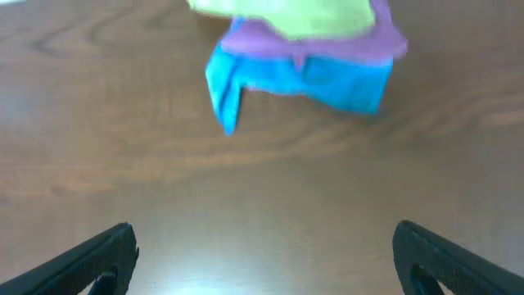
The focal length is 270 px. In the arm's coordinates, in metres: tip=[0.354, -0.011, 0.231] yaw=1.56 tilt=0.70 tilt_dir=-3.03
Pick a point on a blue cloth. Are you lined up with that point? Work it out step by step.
Blue cloth: at (345, 84)
Spot straight below the gripper: (280, 226)
Error right in the picture ≈ 0.084 m
Error up in the picture ≈ 0.174 m
Picture right, in the arm's axes = (cos(yaw), sin(yaw)) = (cos(1.56), sin(1.56)) = (0.011, 1.000)
Picture up, in the arm's axes = (-sin(yaw), cos(yaw)) = (-1.000, 0.011)
Move = error right × picture right + error up × picture up = 0.084 × (0.011, 1.000) + 0.174 × (-1.000, 0.011) = (-0.173, 0.086) m
New position = tip + move = (0.354, -0.011) + (-0.173, 0.086) = (0.181, 0.075) m
Length of the move = √((-0.173)² + 0.086²) = 0.193 m
Lined up (within 0.02 m)? 0.193 ≥ 0.02, so no
